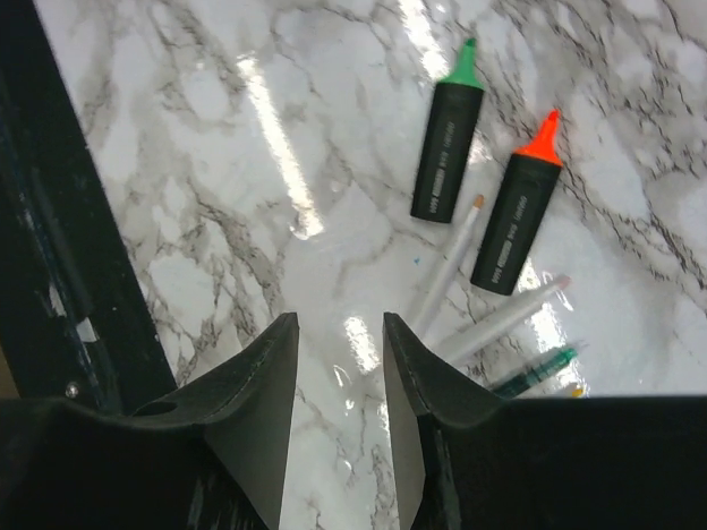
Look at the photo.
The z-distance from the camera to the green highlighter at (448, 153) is 9.3 in.
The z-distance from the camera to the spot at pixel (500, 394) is 9.7 in.
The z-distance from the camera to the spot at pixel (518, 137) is 9.5 in.
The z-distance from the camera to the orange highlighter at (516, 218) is 9.1 in.
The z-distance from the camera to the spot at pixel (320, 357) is 10.8 in.
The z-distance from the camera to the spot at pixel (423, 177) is 9.5 in.
